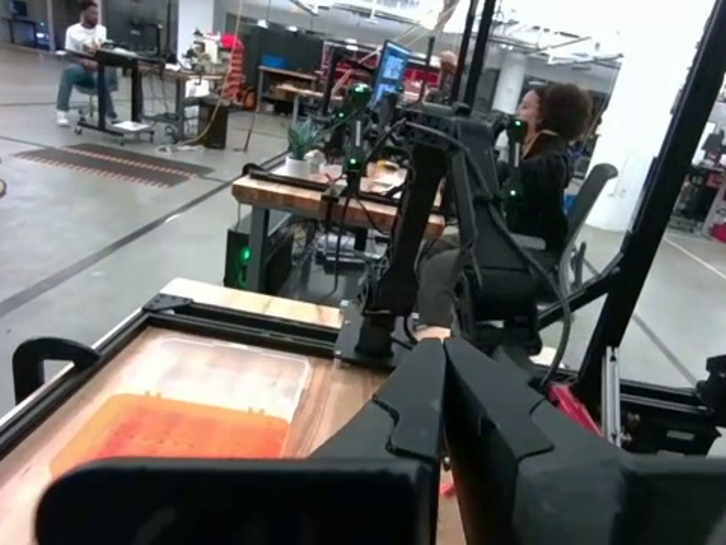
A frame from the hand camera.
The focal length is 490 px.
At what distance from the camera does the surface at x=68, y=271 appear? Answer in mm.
Estimated at 2944 mm.
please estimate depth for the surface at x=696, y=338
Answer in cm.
Somewhere near 328.2 cm.
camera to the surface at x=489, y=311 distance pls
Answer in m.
Depth: 0.502 m.
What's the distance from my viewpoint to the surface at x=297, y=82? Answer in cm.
That's 543.6 cm.
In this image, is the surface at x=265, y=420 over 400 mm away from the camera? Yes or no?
Yes.
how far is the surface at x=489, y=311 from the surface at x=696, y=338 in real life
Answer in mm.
Looks like 3604 mm.
